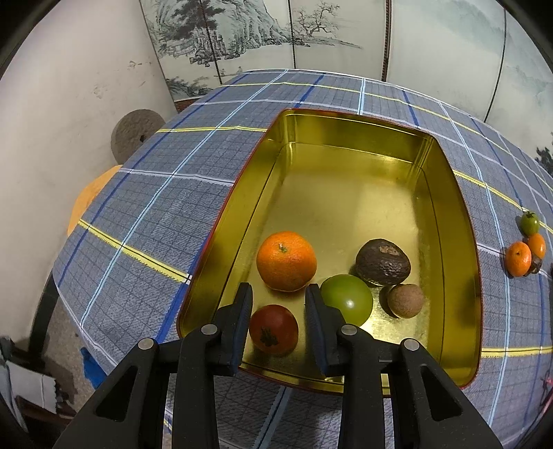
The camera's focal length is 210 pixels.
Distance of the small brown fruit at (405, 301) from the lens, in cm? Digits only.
11.5
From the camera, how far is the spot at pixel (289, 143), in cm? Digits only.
23.5
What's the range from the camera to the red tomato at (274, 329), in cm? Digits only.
10.7
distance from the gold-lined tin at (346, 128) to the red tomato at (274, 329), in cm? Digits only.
20.8
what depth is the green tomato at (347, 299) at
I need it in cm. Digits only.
11.4
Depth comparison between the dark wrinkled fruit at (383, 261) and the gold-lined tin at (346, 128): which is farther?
gold-lined tin
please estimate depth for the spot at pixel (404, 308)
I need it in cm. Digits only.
11.5
